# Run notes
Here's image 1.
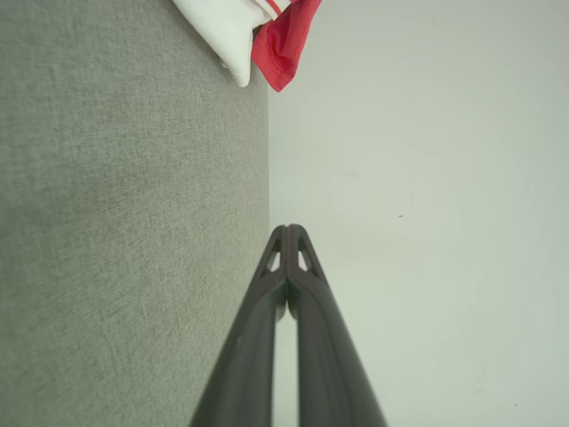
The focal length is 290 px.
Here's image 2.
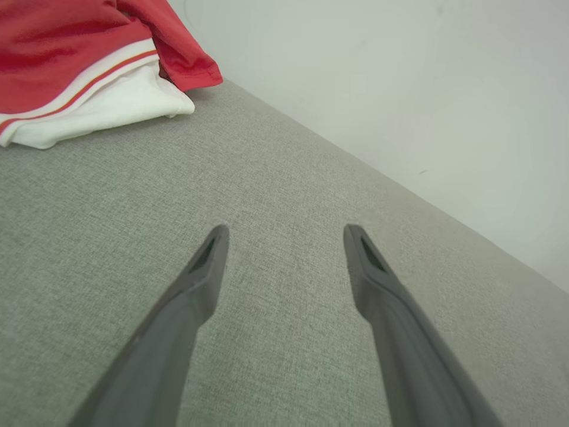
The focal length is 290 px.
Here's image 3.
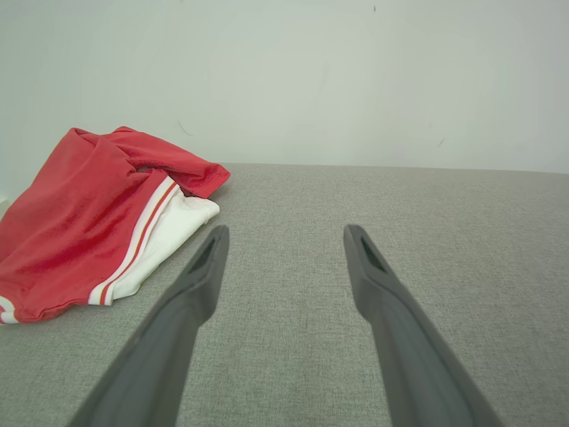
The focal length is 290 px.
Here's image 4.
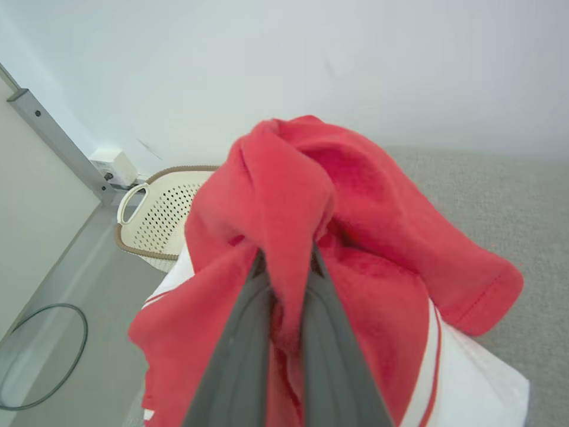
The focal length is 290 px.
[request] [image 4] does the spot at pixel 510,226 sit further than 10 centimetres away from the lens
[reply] yes
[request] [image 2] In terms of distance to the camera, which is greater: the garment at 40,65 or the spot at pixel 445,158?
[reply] The spot at pixel 445,158 sits farther back.
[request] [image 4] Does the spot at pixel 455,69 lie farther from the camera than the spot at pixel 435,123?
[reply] no
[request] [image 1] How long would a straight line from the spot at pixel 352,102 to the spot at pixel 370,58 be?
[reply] roughly 6.8 centimetres
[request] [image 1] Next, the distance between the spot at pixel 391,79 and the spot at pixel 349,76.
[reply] I'd say 6.5 centimetres.
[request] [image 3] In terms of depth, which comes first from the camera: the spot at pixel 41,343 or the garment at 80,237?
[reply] The spot at pixel 41,343 is closest.
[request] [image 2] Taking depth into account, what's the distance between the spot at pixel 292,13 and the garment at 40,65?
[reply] roughly 43.2 centimetres
